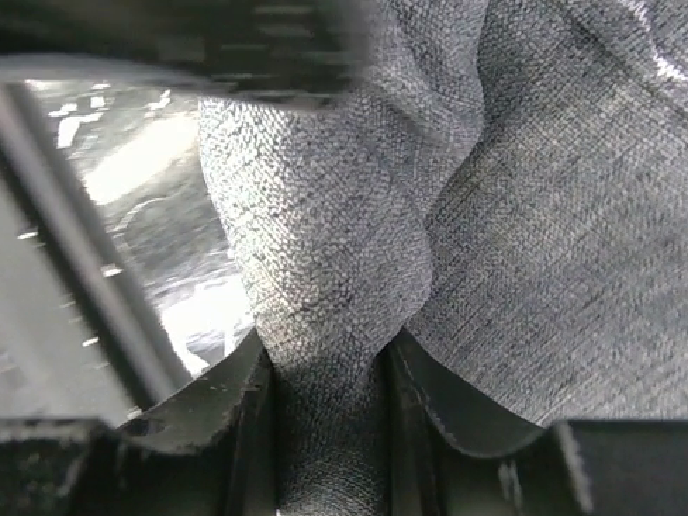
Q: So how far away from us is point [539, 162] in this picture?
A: Approx. 4.8 inches
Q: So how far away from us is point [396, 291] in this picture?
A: Approx. 4.4 inches
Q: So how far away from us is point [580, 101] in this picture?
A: Approx. 4.5 inches
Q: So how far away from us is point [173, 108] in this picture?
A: Approx. 6.4 inches
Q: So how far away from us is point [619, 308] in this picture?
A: Approx. 4.9 inches
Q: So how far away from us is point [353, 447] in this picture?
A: Approx. 4.3 inches
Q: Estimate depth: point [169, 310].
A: Approx. 7.7 inches
